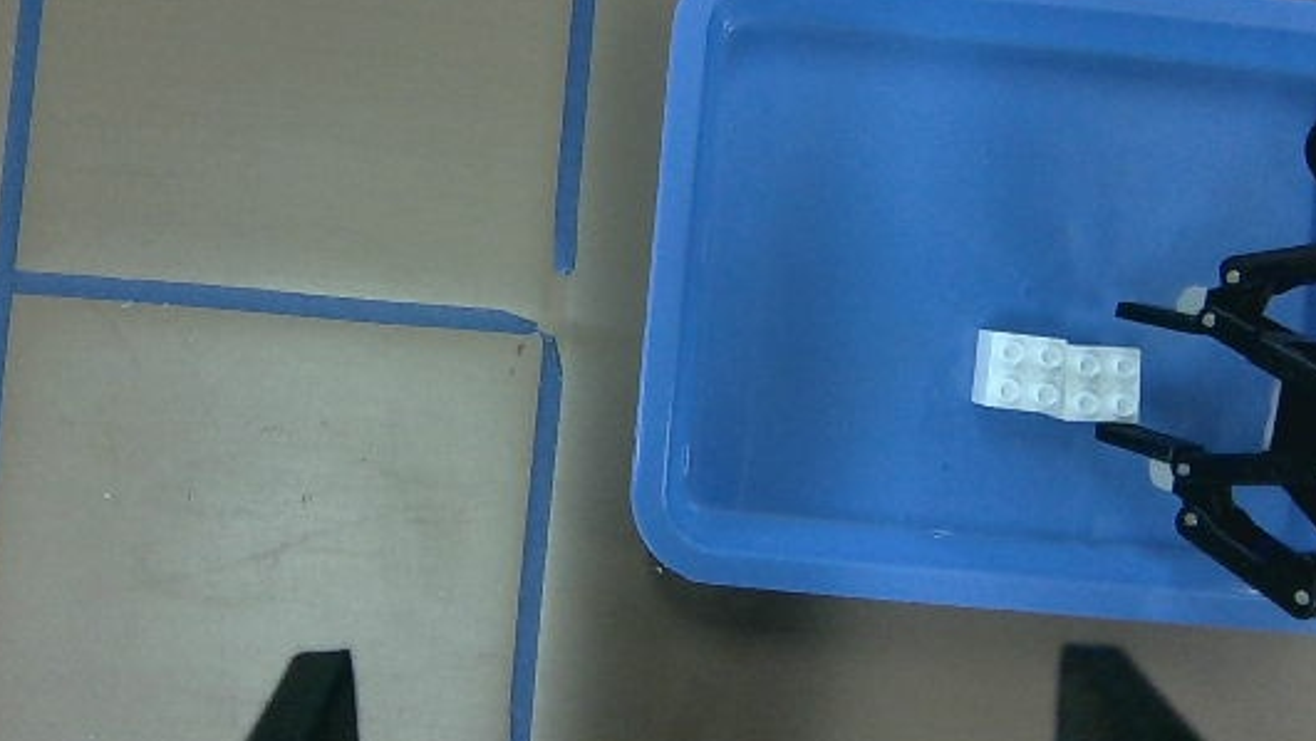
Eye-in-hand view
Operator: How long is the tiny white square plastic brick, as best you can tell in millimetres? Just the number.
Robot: 69
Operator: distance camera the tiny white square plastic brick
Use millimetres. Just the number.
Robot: 488
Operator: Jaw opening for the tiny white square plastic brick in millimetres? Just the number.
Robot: 33
